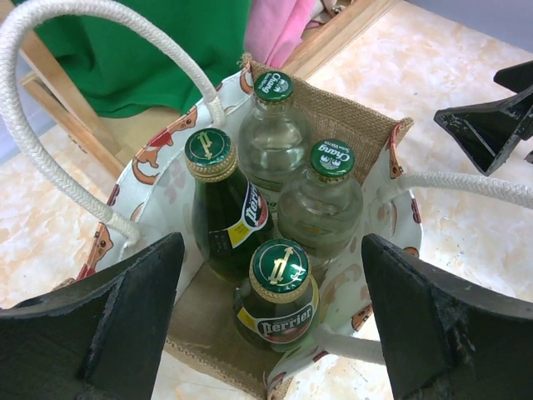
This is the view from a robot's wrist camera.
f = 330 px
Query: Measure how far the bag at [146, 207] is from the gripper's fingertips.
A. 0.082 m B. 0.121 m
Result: B
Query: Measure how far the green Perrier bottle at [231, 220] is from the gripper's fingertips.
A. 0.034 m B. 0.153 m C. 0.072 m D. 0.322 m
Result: C
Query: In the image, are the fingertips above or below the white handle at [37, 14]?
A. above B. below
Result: B
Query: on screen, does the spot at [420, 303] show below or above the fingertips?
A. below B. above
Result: A
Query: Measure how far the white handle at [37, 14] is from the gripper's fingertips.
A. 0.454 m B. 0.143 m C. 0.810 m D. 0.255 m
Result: B
